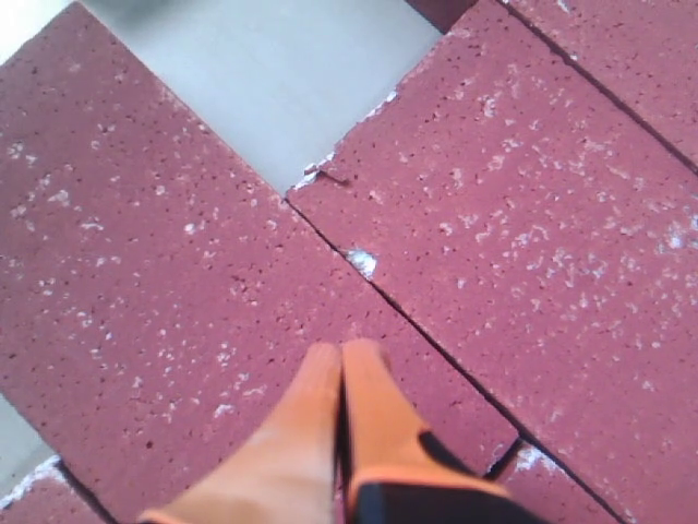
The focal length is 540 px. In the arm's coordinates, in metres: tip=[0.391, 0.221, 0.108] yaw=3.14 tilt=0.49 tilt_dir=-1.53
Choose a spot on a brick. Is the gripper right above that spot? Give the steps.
Brick: at (527, 223)
Going straight down, the gripper lands at: (346, 353)
Offset right in the image ≈ 0.069 m
Offset up in the image ≈ 0.050 m
Image right, in the arm's axes = (cos(yaw), sin(yaw)) = (cos(3.14), sin(3.14)) = (-1.000, 0.002)
Image up, in the arm's axes = (-sin(yaw), cos(yaw)) = (-0.002, -1.000)
Move = offset right * image right + offset up * image up = 0.069 * (-1.000, 0.002) + 0.050 * (-0.002, -1.000) = (-0.069, -0.050) m
New position = tip + move = (0.391, 0.221) + (-0.069, -0.050) = (0.322, 0.171) m
Length of the move = sqrt((-0.069)^2 + (-0.050)^2) = 0.085 m
Lined up (within 0.02 m)? 0.085 >= 0.02, so no
